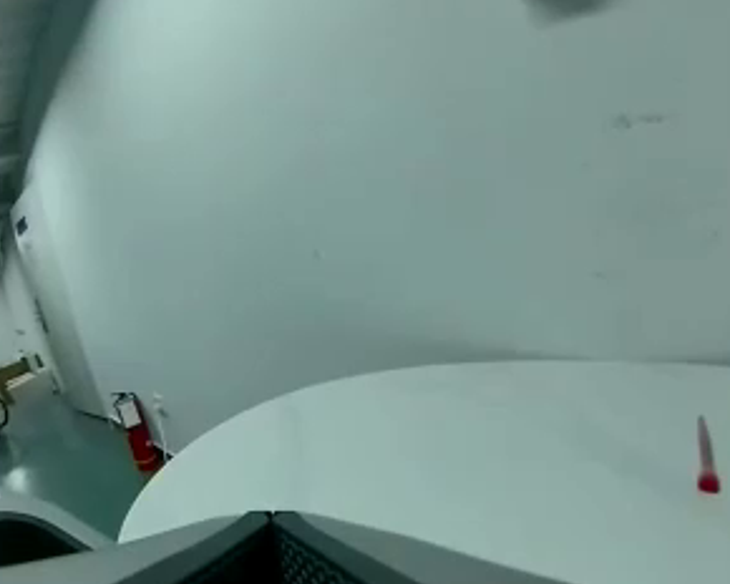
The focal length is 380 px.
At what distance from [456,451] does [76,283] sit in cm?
244.3

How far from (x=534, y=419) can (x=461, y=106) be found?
1.460 feet

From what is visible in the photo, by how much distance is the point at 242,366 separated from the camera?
1.068 meters

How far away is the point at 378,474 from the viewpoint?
1.228 ft

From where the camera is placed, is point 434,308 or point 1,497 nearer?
point 1,497

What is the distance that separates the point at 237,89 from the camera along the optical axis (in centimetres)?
80.4

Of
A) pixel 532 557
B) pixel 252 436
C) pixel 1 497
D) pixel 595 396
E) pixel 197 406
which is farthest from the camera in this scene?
pixel 197 406

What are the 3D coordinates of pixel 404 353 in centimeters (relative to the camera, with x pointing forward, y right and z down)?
(73.3, 7.6, 11.6)

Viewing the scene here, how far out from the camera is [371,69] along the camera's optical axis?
62.5 centimetres

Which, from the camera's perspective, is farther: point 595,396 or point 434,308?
point 434,308

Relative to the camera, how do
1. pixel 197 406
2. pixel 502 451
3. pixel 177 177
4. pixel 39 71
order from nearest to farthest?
1. pixel 502 451
2. pixel 177 177
3. pixel 197 406
4. pixel 39 71

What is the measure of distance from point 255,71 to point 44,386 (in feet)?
16.328

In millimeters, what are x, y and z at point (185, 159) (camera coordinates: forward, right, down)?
(987, -495, -389)

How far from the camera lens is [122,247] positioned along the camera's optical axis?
139.6cm

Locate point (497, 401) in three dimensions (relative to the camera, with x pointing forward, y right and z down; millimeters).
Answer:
(482, 173, 137)

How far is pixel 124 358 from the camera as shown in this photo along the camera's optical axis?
5.649 feet

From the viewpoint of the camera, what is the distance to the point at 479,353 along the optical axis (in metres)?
0.644

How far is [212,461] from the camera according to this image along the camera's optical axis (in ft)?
1.438

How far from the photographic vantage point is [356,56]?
2.072 ft

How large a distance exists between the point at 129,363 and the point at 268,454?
5.493 ft

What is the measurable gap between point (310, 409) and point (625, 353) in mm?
465

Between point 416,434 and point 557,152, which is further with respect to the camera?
point 557,152

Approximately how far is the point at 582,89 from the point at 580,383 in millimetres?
380
